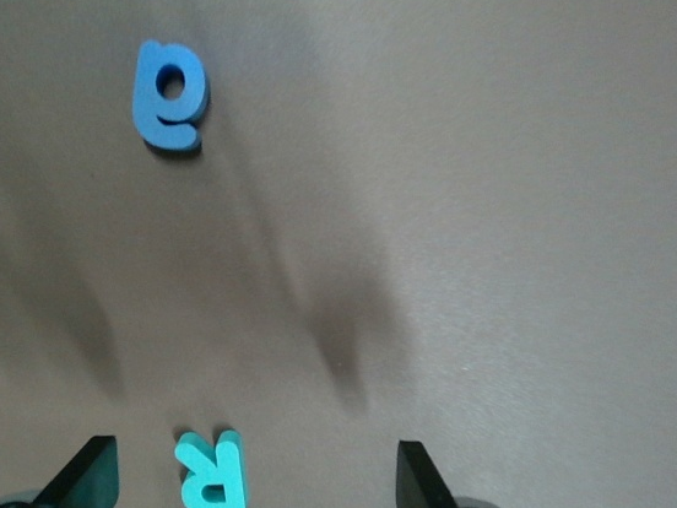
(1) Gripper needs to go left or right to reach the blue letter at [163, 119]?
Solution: Easy: left.
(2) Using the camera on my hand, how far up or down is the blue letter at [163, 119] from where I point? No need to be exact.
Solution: 117 mm up in the wrist view.
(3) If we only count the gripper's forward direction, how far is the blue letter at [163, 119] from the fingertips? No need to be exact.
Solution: Roughly 5 mm ahead of the tips.
